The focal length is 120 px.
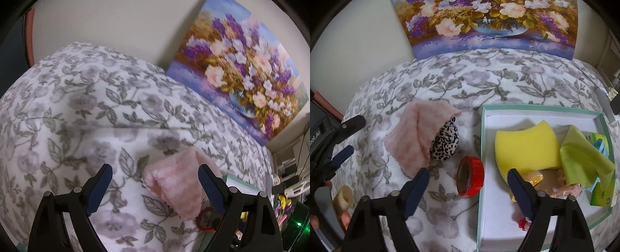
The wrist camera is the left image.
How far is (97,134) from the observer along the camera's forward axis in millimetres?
203

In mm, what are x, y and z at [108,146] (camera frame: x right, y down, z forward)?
(-84, 25, 206)

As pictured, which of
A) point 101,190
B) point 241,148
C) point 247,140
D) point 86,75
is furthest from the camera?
point 247,140

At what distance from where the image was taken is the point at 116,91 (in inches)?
10.85

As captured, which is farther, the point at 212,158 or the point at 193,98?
the point at 193,98

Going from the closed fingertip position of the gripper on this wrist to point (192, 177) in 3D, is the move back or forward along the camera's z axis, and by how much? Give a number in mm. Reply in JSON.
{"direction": "forward", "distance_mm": 34}

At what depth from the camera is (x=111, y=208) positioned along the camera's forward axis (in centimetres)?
15.7

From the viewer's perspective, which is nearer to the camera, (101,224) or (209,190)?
(209,190)

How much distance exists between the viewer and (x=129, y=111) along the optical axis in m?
0.260

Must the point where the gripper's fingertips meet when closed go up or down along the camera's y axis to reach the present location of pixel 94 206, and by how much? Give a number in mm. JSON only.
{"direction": "down", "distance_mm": 18}

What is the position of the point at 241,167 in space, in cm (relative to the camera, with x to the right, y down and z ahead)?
(28.4, 11.1, 30.0)

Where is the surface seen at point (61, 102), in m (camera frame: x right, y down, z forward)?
(-0.218, -0.072, 0.210)

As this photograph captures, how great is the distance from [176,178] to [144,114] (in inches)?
6.39

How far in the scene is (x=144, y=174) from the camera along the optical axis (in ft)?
0.556

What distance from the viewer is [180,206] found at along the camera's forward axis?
14.8cm

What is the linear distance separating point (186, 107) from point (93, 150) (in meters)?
0.268

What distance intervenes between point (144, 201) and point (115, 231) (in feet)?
0.255

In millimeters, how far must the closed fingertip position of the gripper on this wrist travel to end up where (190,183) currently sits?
73

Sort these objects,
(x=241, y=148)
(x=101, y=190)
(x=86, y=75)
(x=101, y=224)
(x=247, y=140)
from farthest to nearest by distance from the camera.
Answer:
(x=247, y=140)
(x=241, y=148)
(x=86, y=75)
(x=101, y=224)
(x=101, y=190)

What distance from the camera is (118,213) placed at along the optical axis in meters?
0.156

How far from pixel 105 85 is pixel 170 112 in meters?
0.186

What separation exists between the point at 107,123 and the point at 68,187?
5.76 inches

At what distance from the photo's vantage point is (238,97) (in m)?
0.338

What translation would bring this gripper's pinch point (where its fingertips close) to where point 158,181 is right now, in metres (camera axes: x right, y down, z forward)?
(0.006, 0.032, 0.024)

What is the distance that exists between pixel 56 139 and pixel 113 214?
6.82 inches

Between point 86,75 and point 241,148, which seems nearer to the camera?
point 86,75

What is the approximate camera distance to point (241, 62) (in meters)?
0.254
